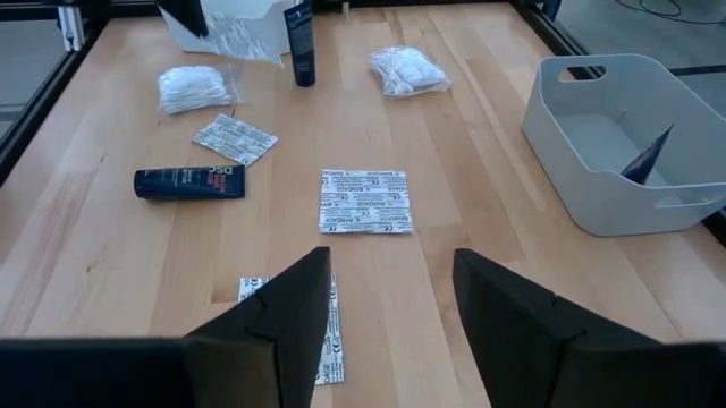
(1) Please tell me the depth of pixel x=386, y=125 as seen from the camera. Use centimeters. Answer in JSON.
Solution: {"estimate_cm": 45.4}
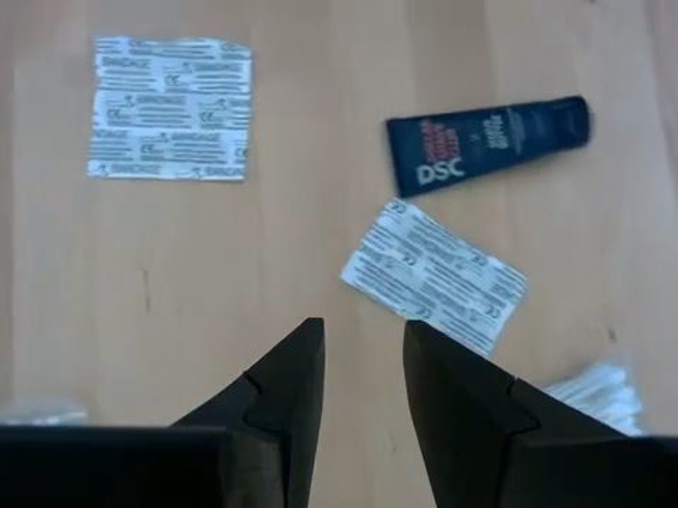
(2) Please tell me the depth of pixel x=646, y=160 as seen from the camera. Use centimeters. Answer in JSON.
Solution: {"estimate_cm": 26.9}
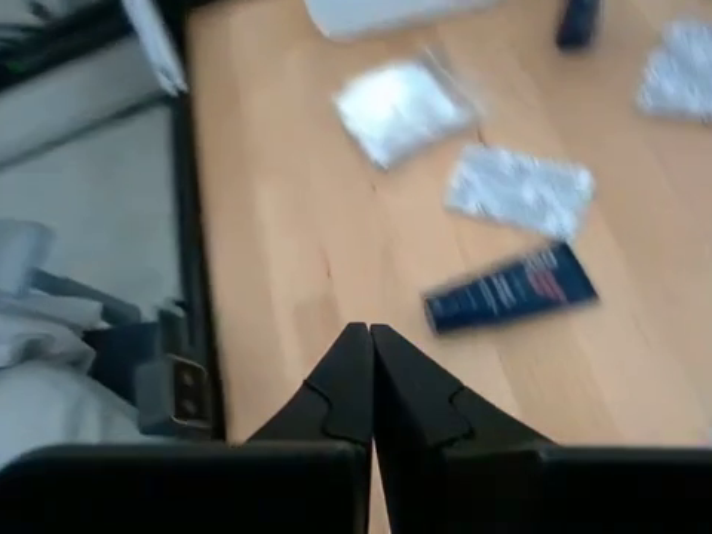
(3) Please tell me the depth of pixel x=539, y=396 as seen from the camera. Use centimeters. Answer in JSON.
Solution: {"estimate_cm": 29.4}
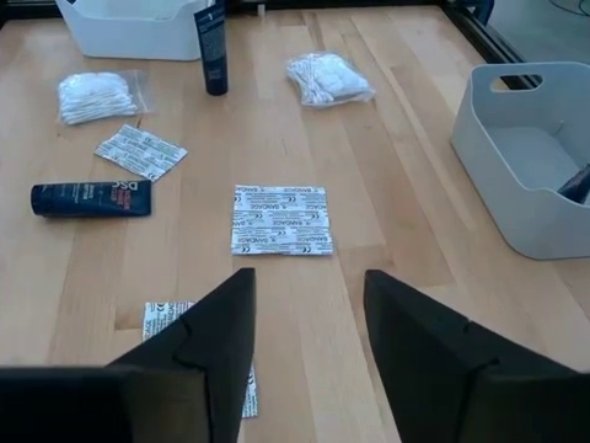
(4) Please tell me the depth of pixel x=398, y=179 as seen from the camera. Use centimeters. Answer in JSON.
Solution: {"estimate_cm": 42.2}
